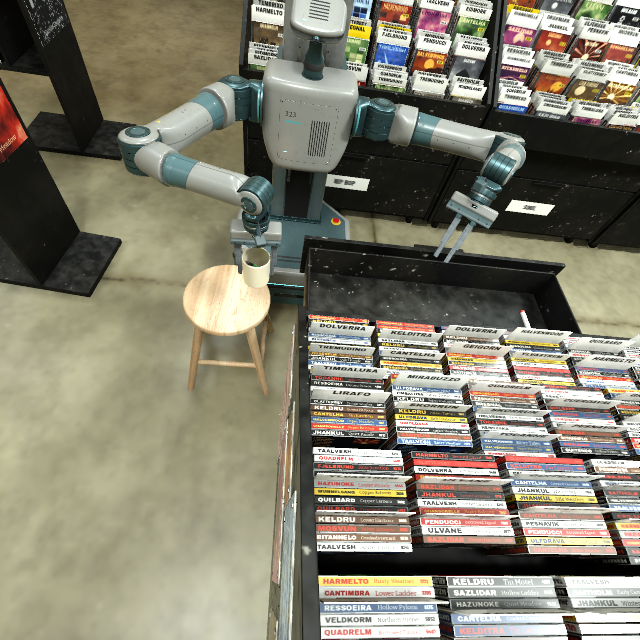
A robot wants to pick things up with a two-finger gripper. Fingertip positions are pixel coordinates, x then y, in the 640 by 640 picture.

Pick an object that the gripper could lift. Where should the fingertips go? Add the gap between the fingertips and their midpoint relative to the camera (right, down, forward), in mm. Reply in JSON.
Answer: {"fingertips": [[579, 394], [589, 416]], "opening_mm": 46, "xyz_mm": [532, 172, 750]}

